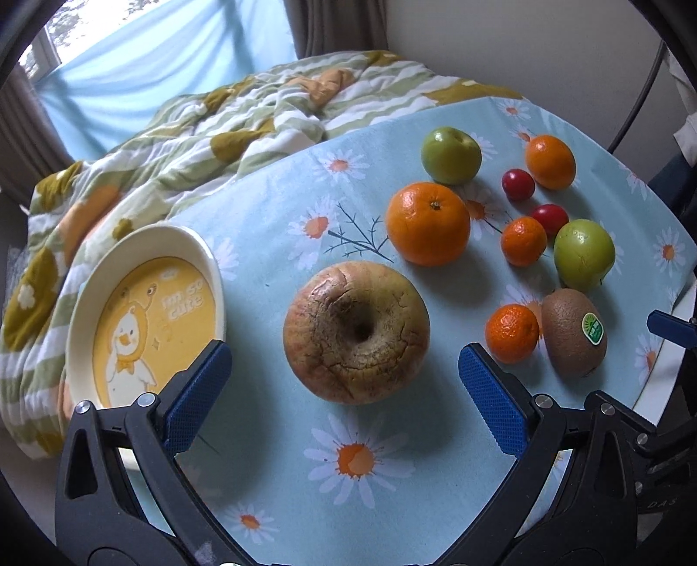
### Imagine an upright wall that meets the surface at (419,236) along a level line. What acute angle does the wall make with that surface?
~37 deg.

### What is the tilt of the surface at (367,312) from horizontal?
~35 deg.

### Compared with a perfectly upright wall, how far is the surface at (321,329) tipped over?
~76 deg.

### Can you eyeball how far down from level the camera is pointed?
~63 deg.

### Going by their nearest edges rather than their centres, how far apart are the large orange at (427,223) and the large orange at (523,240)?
~0.032 m.

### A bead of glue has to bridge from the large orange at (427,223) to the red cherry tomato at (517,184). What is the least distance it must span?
~0.078 m.

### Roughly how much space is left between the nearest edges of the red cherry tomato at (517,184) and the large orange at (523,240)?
~0.047 m.

